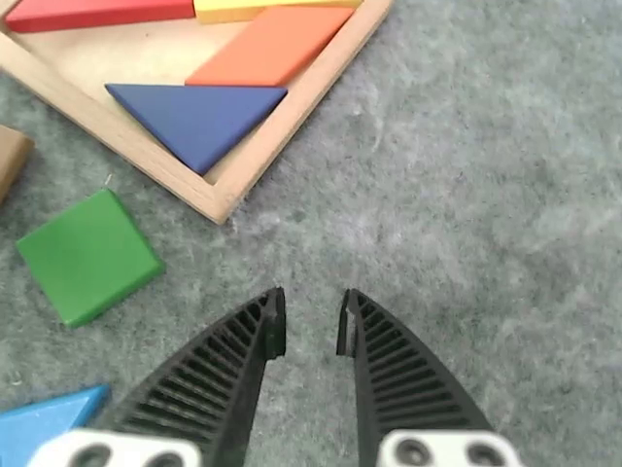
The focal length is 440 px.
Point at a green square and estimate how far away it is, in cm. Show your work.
Pixel: (89, 257)
Opposite edges: (61, 213), (118, 300)
Span in pixels = sqrt((118 - 61)^2 + (300 - 213)^2) = 104 px
Real span: about 3.7 cm
Depth = focal length * real span / span in pixels = 440 * 3.7 / 104 = 15.7 cm
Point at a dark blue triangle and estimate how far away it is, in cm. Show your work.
Pixel: (199, 122)
Opposite edges: (194, 170), (196, 86)
Span in pixels = sqrt((196 - 194)^2 + (170 - 86)^2) = 84 px
Real span: about 3.3 cm
Depth = focal length * real span / span in pixels = 440 * 3.3 / 84 = 17.3 cm
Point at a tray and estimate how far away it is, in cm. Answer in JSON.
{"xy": [65, 67], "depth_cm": 17.4}
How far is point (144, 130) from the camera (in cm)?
17.2
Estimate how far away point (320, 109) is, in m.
0.180
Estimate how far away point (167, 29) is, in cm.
18.0
